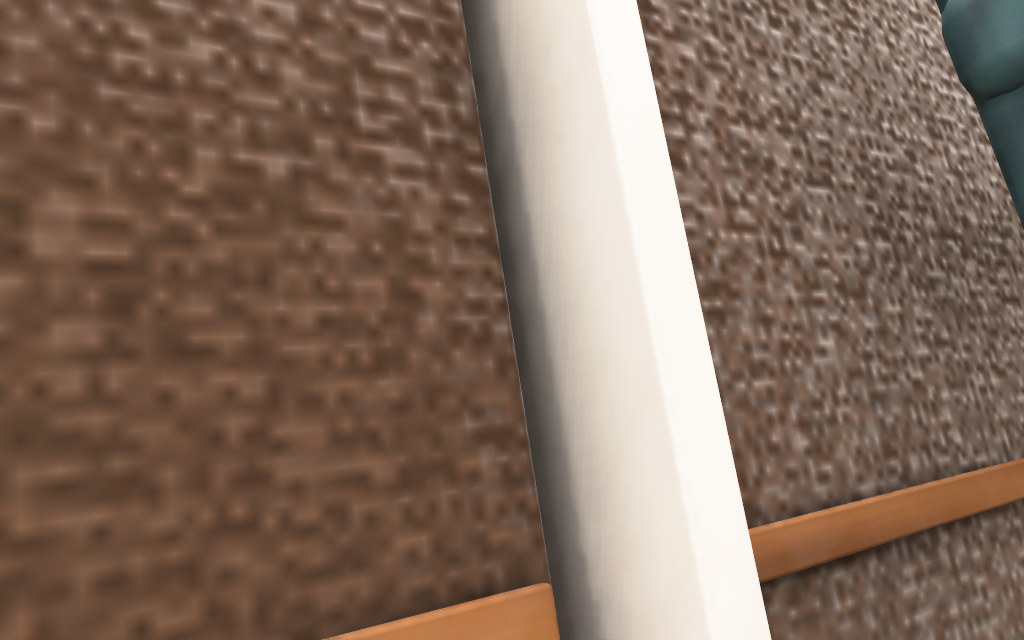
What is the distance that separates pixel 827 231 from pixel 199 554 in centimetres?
32.2

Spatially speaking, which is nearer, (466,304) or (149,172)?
(149,172)

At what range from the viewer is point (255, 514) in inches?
7.67

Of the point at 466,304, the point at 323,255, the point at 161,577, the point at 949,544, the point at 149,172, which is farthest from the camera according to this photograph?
the point at 949,544

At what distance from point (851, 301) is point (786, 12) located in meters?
0.169

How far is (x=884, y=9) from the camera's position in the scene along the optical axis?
18.28 inches

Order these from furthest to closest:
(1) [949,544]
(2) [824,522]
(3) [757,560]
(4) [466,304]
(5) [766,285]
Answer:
(1) [949,544], (5) [766,285], (2) [824,522], (3) [757,560], (4) [466,304]

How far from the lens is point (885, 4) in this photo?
467mm

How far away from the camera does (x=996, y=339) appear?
429 mm

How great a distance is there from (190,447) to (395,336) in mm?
68

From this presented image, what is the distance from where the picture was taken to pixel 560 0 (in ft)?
0.841

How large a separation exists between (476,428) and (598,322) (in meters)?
0.054

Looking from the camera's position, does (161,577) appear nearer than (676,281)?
Yes

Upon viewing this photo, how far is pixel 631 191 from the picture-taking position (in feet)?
0.753

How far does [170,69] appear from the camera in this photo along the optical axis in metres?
0.214

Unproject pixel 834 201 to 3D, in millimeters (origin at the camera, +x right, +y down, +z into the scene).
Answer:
(171, -63, 378)

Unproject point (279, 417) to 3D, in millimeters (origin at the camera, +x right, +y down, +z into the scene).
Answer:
(-67, 28, 205)

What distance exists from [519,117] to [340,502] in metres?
0.161

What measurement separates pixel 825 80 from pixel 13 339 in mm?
403

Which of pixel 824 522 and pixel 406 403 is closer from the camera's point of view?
pixel 406 403

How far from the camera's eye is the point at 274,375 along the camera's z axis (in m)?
0.207

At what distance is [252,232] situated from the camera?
214 millimetres

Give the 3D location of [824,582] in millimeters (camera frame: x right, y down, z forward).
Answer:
(132, 111, 301)
